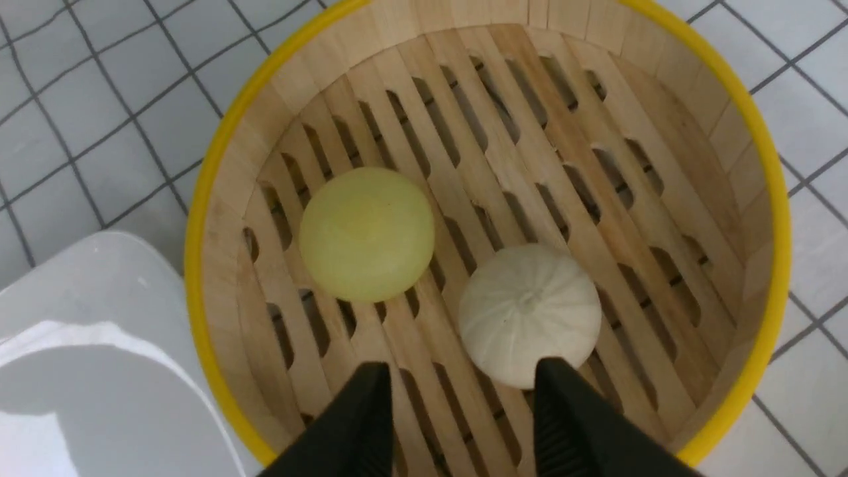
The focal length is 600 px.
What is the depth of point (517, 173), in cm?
27.3
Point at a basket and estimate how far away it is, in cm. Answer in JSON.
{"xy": [560, 113], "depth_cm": 28.0}
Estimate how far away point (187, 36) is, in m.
0.359
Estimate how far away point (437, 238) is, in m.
0.268
